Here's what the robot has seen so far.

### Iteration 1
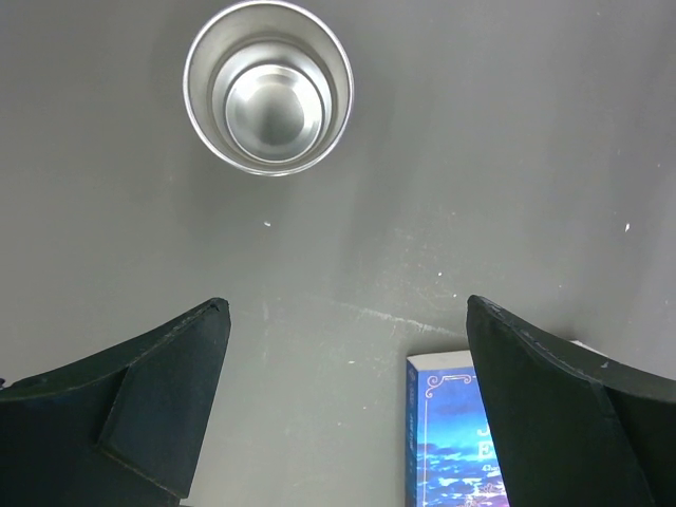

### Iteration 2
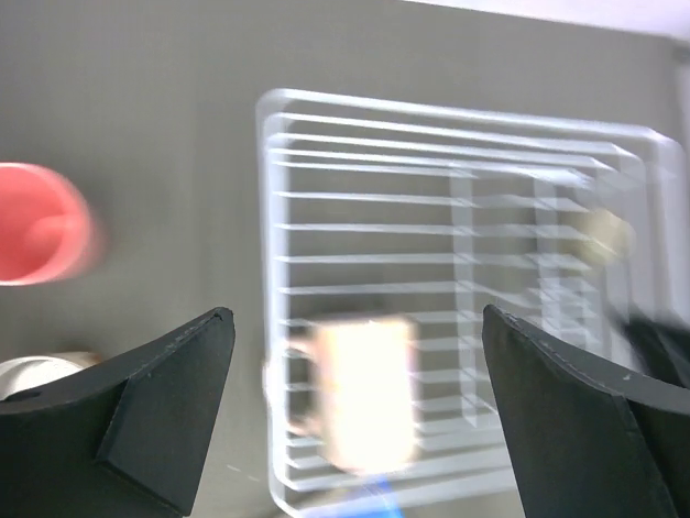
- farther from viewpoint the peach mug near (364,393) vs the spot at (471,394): spot at (471,394)
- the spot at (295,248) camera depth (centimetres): 42.4
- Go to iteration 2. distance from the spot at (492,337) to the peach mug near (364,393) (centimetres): 20.8
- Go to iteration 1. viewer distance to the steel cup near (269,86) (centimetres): 26.5
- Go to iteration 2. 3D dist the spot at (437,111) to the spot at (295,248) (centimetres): 22.4
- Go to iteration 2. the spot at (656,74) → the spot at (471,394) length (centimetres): 51.4
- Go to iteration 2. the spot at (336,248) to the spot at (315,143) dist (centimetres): 10.8
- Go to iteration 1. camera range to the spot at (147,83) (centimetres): 25.5
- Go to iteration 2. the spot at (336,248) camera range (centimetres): 43.6
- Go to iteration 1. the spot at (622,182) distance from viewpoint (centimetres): 31.2
